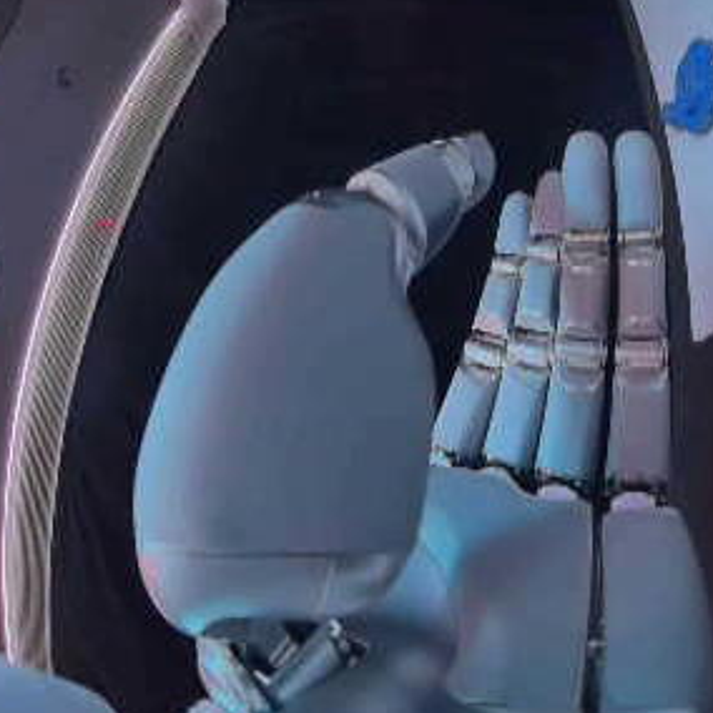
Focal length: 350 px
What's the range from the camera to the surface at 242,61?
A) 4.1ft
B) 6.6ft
A
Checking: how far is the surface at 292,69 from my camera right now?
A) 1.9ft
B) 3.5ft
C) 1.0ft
B
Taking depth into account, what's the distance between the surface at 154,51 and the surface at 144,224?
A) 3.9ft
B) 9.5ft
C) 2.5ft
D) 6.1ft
C
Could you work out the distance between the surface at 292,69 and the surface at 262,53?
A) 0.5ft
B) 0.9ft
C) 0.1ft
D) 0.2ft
B
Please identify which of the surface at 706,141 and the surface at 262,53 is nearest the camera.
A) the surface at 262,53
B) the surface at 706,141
B
